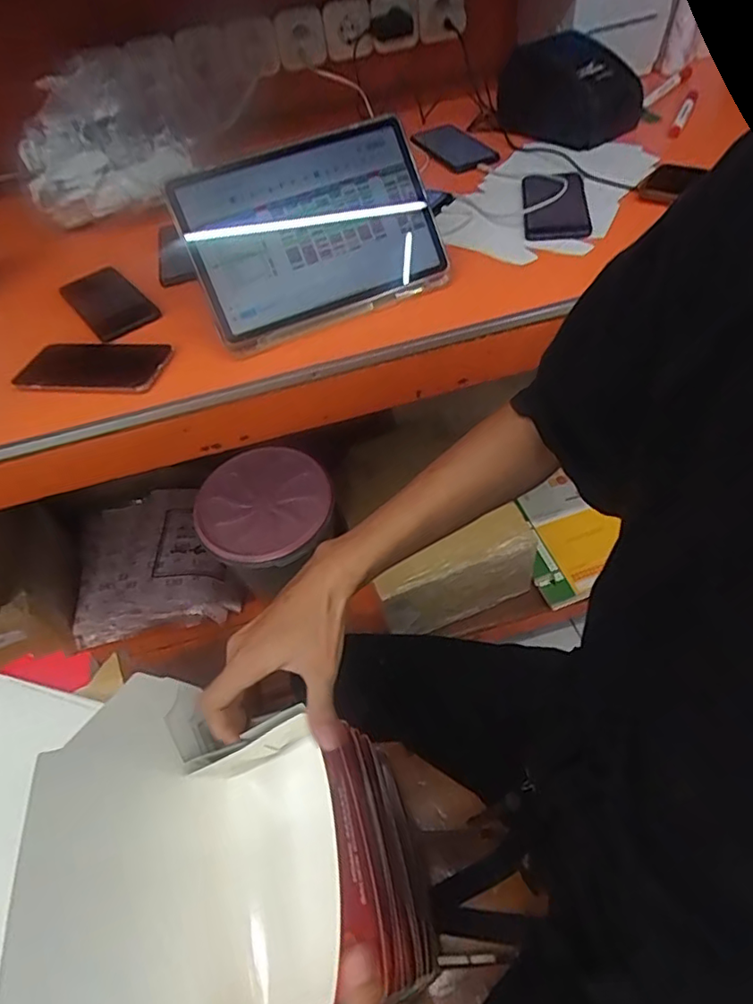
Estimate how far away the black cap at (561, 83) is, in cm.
80.5
